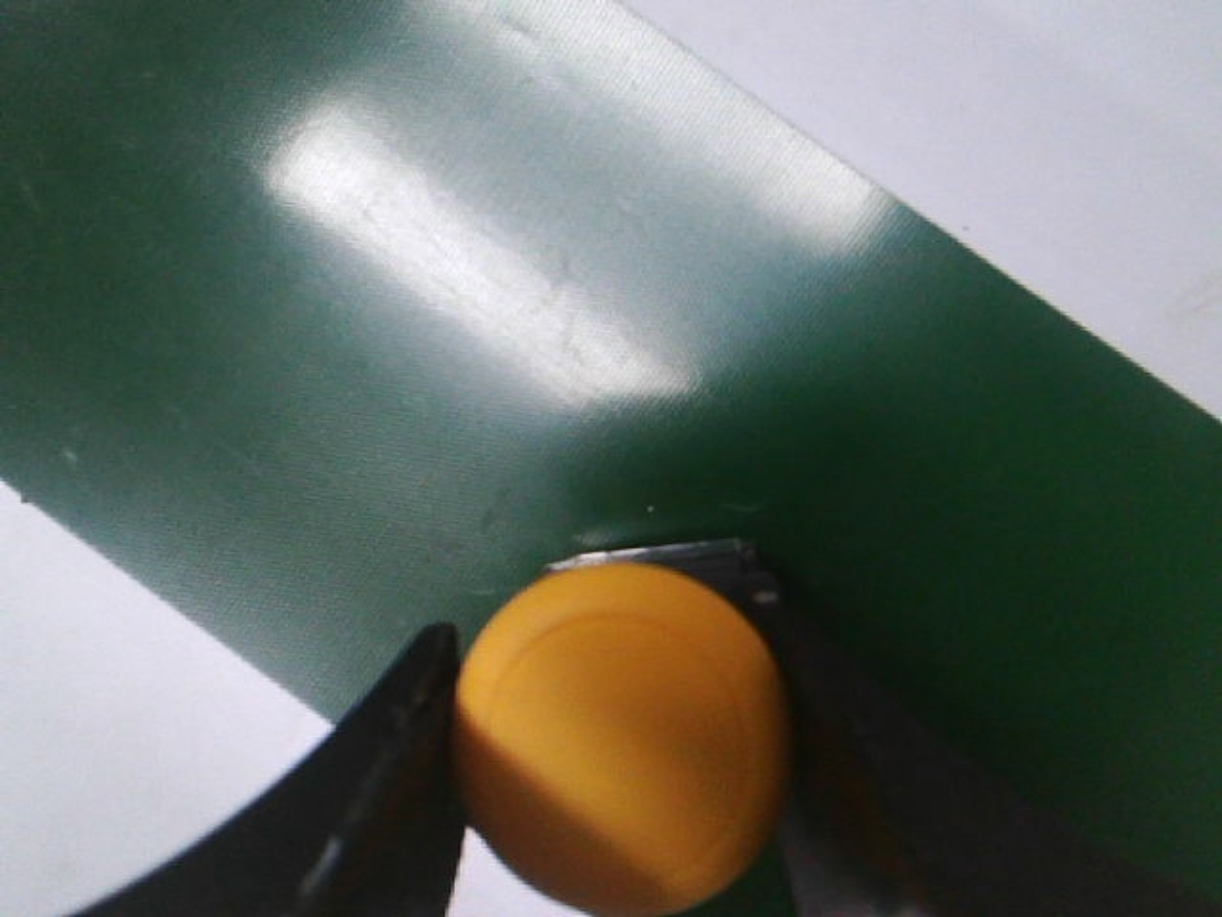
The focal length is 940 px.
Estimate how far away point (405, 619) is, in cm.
18.2
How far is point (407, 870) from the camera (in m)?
0.083
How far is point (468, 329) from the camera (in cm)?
18.1
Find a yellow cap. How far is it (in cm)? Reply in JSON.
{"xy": [619, 734], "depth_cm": 9.4}
